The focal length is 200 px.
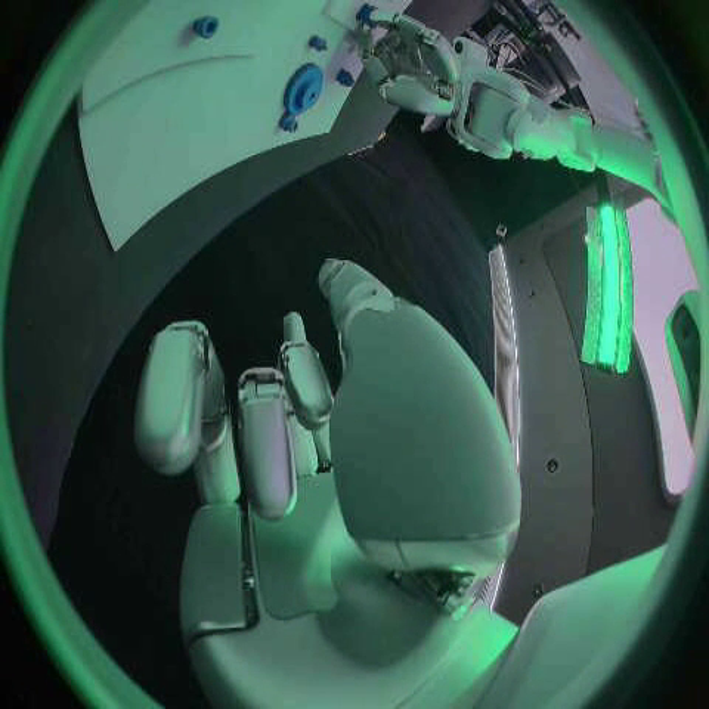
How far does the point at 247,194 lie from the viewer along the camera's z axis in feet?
0.852

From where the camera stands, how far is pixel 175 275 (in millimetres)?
214

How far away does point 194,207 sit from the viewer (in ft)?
0.565

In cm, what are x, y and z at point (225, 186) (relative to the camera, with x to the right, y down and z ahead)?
(-16.5, -18.0, 19.9)

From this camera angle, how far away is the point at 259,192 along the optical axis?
28.8 centimetres

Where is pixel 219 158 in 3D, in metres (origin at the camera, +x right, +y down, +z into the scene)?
(-0.146, -0.178, 0.153)

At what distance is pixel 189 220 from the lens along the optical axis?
180mm

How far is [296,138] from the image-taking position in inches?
9.55

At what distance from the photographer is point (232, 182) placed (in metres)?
0.205

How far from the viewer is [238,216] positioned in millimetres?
281

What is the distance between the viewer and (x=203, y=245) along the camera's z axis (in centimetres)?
24.1
